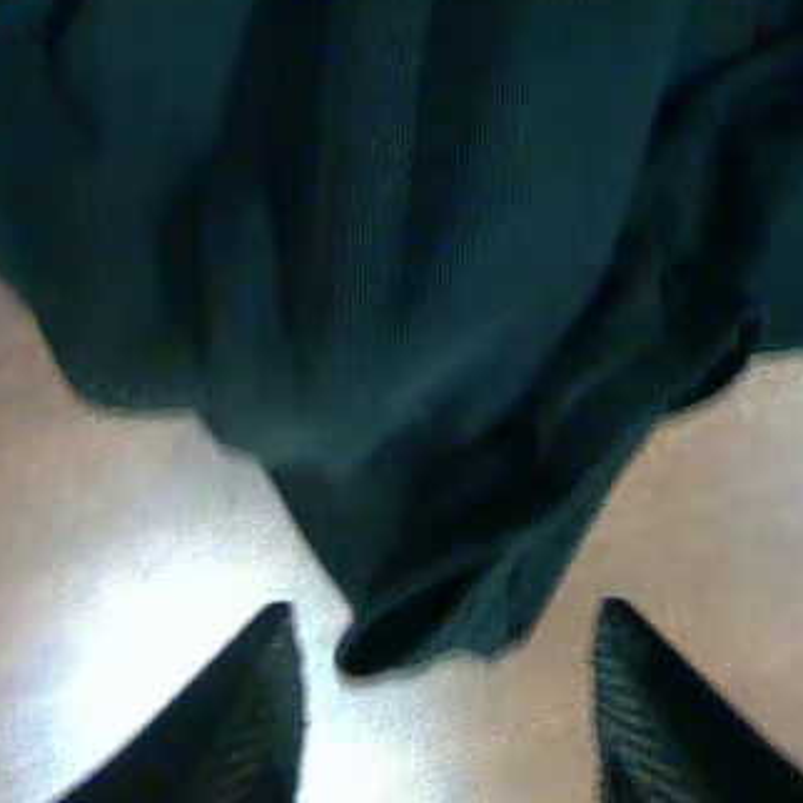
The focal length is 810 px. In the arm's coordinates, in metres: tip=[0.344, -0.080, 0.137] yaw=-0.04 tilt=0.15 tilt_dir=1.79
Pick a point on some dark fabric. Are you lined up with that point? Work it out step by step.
Dark fabric: at (397, 170)
Going straight down, the gripper lands at: (470, 315)
Offset right in the picture ≈ -0.016 m
Offset up in the picture ≈ 0.045 m
Picture right, in the arm's axes = (cos(yaw), sin(yaw)) = (cos(-0.04), sin(-0.04)) = (0.999, -0.040)
Picture up, in the arm's axes = (-sin(yaw), cos(yaw)) = (0.040, 0.999)
Move = offset right · picture right + offset up · picture up = -0.016 · (0.999, -0.040) + 0.045 · (0.040, 0.999) = (-0.014, 0.046) m
Target = tip + move = (0.344, -0.080) + (-0.014, 0.046) = (0.330, -0.034) m
Length of the move = √((-0.014)² + 0.046²) = 0.048 m
Lined up (within 0.02 m)? 0.048 ≥ 0.02, so no
